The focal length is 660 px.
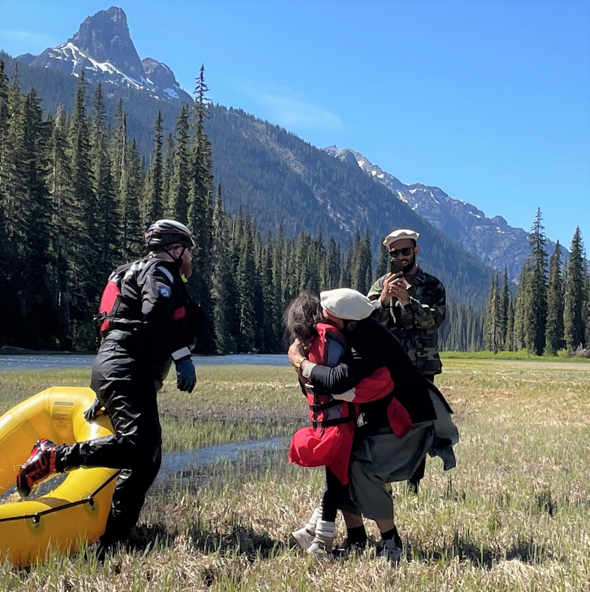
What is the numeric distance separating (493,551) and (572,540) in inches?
23.4

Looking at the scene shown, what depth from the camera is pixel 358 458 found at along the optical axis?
4.76 m

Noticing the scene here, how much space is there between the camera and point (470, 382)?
26719mm

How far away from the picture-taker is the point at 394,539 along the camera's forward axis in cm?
474

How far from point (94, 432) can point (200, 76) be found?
66.5 metres

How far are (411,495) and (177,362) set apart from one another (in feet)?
9.86

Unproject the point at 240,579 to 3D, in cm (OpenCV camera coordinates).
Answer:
(-35, 180, 420)

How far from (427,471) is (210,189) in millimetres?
65717

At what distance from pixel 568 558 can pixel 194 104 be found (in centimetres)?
6376

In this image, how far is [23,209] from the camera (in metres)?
47.3

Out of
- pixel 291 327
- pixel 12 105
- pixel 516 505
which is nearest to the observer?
pixel 291 327

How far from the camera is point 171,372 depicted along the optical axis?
90.5 ft

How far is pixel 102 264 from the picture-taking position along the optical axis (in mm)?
55531

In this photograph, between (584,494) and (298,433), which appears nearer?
(298,433)

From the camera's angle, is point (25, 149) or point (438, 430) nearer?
point (438, 430)

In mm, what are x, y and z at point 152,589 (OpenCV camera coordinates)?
(-818, 1685, 3797)

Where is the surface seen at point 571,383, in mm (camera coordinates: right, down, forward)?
(10590, 3353, 25359)

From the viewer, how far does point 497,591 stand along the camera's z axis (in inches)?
153

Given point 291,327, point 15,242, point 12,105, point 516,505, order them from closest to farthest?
point 291,327
point 516,505
point 15,242
point 12,105

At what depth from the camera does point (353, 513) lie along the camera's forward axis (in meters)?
4.88

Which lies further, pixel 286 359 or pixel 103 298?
pixel 286 359

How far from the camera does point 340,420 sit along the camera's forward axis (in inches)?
185

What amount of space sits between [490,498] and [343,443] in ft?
8.79
